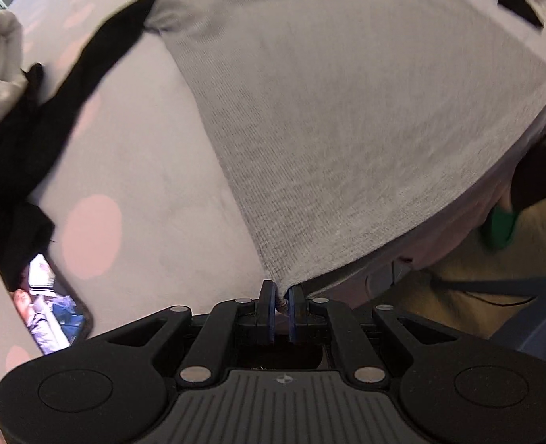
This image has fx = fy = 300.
the spot at pixel (392,181) camera range (millimetres)	188
the spot at pixel (417,143) camera range (millimetres)	196
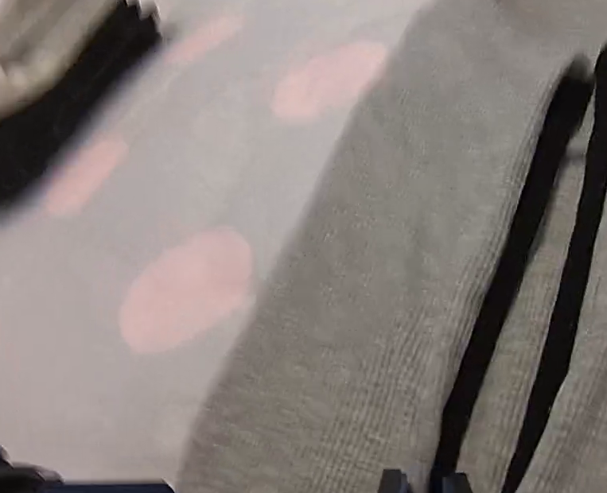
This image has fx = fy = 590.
the spot at pixel (121,305) camera range (millimetres)	291
the spot at pixel (309,295) camera range (millimetres)	220
